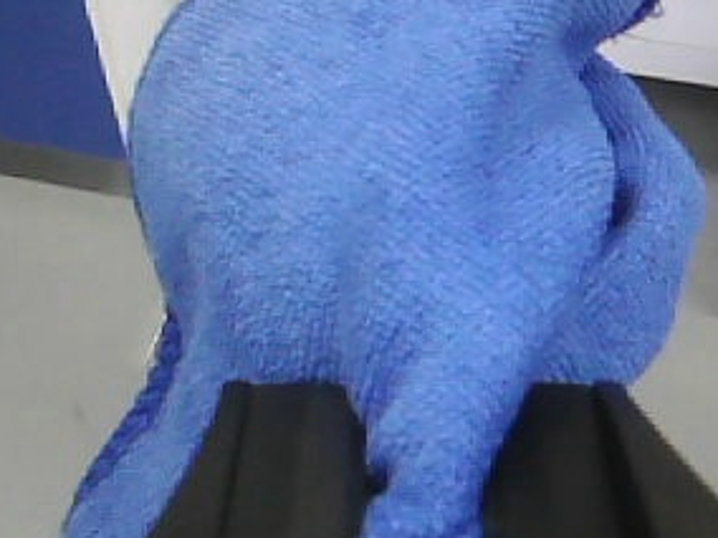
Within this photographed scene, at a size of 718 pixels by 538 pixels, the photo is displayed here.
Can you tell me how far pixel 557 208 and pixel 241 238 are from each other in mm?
35

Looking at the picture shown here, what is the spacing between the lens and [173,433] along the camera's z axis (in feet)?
0.486

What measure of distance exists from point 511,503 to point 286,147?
4.8cm

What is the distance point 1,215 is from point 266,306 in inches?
56.40

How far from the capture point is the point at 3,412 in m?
1.321

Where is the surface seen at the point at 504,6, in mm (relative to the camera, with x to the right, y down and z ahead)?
(17, -31, 145)

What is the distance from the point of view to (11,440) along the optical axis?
4.257 feet

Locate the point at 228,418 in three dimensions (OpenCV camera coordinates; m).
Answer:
(-0.012, 0.014, 0.118)

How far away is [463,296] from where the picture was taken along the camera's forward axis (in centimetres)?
12.5

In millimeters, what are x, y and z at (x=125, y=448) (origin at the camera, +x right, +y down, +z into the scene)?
(-31, 24, 173)

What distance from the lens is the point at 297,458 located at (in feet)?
0.364

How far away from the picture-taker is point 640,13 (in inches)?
6.86

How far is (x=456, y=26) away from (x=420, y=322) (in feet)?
0.124

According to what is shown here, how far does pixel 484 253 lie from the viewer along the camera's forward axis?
129mm

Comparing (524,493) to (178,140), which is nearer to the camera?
(524,493)

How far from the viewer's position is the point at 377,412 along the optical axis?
0.401 ft

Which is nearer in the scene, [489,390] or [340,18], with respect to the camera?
[489,390]

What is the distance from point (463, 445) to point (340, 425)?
0.012 metres

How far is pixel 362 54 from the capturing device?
140 millimetres
